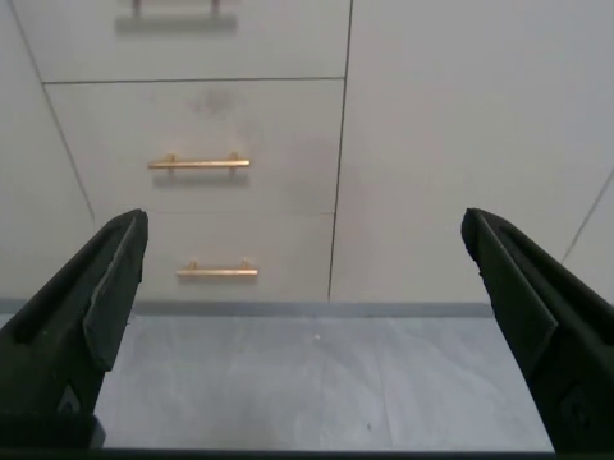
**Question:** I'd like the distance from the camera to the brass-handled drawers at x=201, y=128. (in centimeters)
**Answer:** approx. 60.8 cm

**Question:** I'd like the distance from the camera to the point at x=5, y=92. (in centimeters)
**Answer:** approx. 55.1 cm

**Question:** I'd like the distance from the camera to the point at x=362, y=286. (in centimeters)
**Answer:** approx. 86.7 cm

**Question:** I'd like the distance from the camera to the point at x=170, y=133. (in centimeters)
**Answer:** approx. 60.9 cm

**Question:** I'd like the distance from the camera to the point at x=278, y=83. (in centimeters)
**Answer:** approx. 56.9 cm

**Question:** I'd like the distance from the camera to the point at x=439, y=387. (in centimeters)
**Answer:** approx. 81.8 cm

